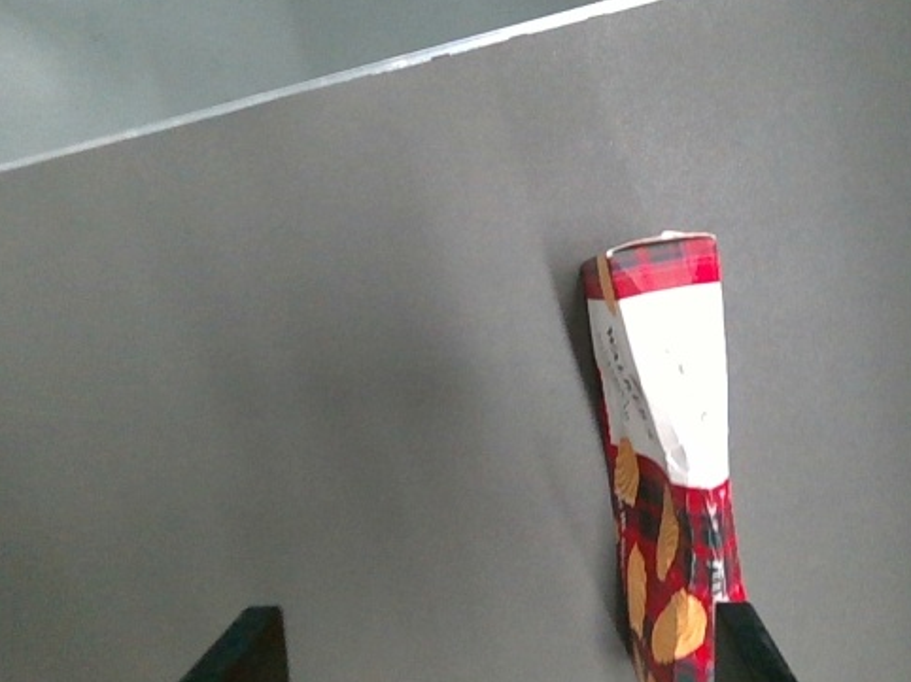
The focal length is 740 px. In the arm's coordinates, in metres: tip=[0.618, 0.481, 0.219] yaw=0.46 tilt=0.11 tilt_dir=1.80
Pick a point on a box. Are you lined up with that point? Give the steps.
Box: at (653, 289)
Where the gripper would land: (512, 451)
Offset right in the image ≈ 0.055 m
Offset up in the image ≈ 0.077 m
Image right, in the arm's axes = (cos(yaw), sin(yaw)) = (cos(0.46), sin(0.46)) = (0.896, 0.444)
Image up, in the arm's axes = (-sin(yaw), cos(yaw)) = (-0.444, 0.896)
Move = offset right * image right + offset up * image up = 0.055 * (0.896, 0.444) + 0.077 * (-0.444, 0.896) = (0.015, 0.093) m
New position = tip + move = (0.618, 0.481) + (0.015, 0.093) = (0.633, 0.574) m
Distance to move = sqrt(0.015^2 + 0.093^2) = 0.094 m
Lined up (within 0.02 m)? 0.094 >= 0.02, so no
